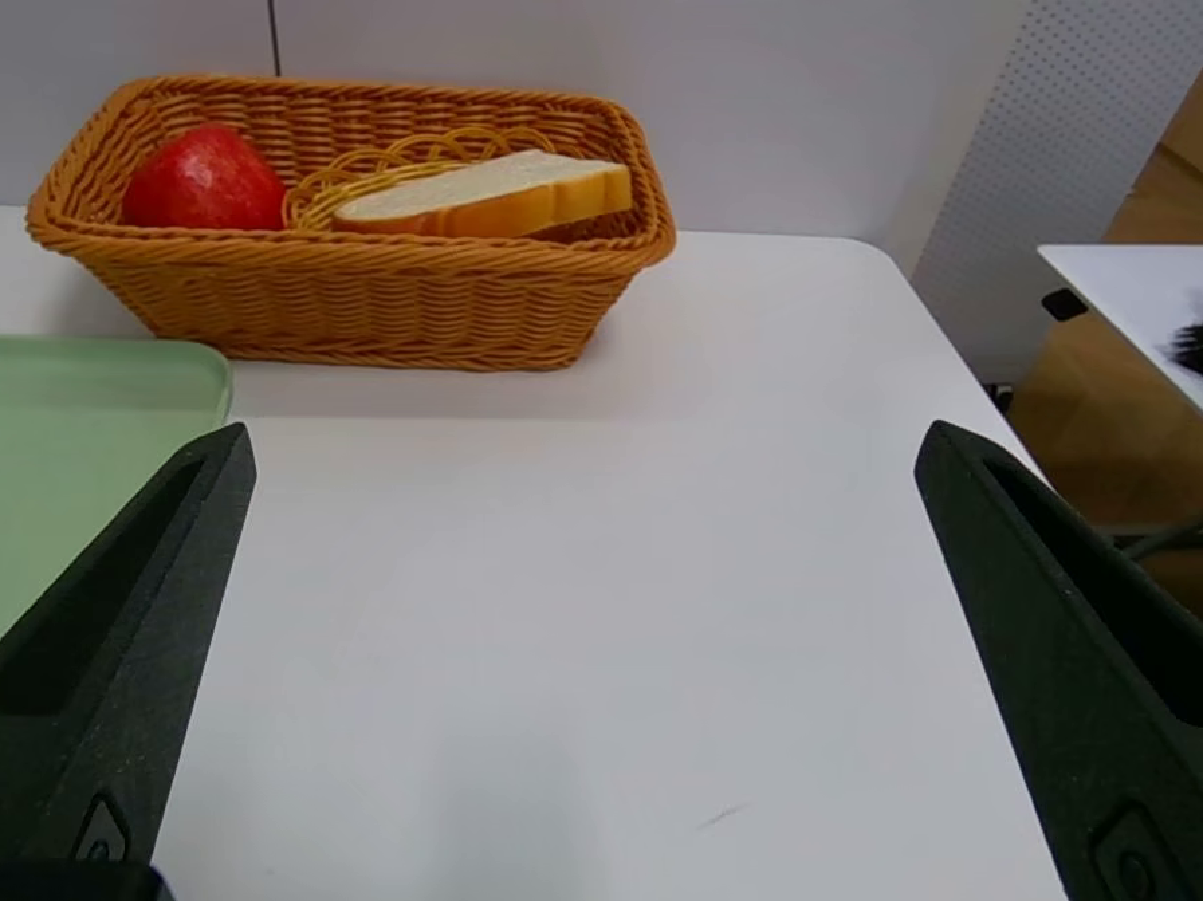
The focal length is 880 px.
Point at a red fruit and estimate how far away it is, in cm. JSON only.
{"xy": [205, 185], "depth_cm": 41.1}
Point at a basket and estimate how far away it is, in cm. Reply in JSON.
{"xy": [294, 296], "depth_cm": 40.6}
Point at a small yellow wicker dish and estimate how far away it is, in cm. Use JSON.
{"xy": [420, 156], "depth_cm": 51.5}
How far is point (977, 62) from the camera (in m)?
0.520
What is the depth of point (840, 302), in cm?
54.5
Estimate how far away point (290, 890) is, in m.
0.262
